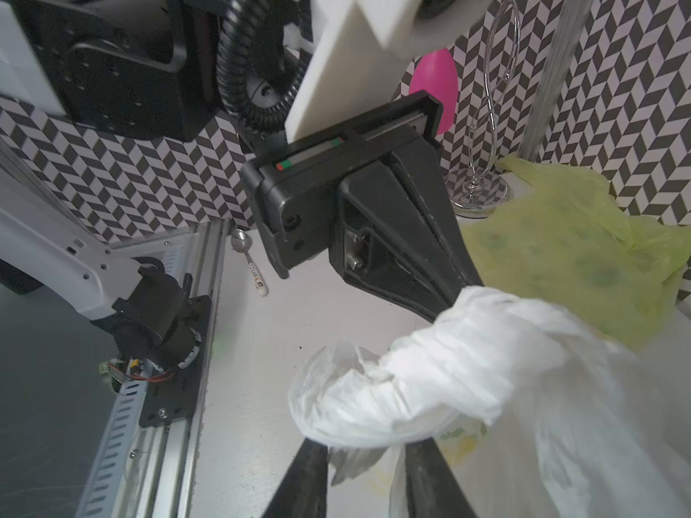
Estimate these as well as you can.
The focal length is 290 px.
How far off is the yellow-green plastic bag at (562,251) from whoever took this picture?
Approximately 488 millimeters
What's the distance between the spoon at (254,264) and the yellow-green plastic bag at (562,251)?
Approximately 545 millimeters
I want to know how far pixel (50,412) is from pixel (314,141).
Approximately 559 millimeters
